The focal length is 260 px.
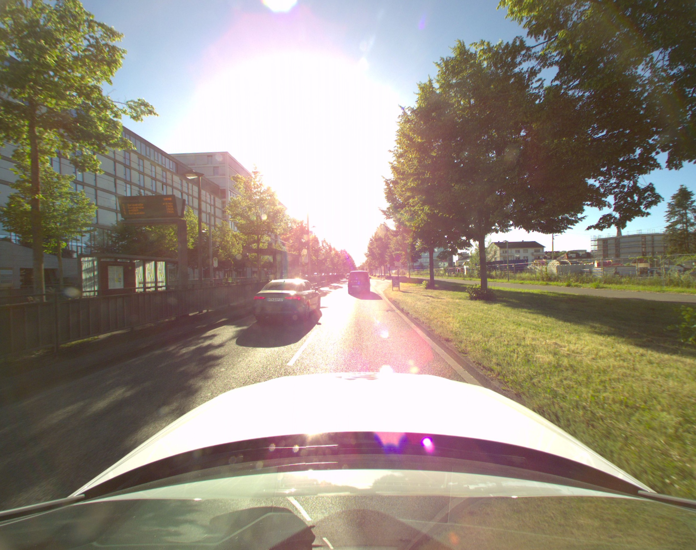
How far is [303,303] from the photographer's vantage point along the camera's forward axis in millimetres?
8318

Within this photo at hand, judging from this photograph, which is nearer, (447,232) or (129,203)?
(129,203)

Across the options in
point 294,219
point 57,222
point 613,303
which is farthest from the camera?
point 294,219

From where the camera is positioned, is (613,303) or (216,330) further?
(613,303)

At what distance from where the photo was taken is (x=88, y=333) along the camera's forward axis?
480 cm

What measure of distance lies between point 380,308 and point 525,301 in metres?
6.70

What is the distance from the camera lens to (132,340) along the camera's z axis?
18.2 ft

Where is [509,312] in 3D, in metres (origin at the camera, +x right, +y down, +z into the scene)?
(5.23, 1.28, 8.69)

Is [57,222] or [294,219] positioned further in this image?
[294,219]

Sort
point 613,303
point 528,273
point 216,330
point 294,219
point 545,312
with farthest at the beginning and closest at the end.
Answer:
point 528,273, point 294,219, point 613,303, point 545,312, point 216,330

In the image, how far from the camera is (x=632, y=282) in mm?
16422

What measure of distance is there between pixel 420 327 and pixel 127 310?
7.02 metres

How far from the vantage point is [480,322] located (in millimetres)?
6708

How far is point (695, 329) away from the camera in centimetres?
480

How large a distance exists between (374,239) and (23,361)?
50.2m

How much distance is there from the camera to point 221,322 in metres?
8.03

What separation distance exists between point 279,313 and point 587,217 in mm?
14302

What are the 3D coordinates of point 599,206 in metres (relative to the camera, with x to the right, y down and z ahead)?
(7.20, -1.92, 7.60)

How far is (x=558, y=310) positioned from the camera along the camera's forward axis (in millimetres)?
9148

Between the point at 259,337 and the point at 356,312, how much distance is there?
485 cm

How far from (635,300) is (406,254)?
972 inches

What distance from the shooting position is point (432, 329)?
654 cm

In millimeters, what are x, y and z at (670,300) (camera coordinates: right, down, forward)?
(12691, 1073, 10422)
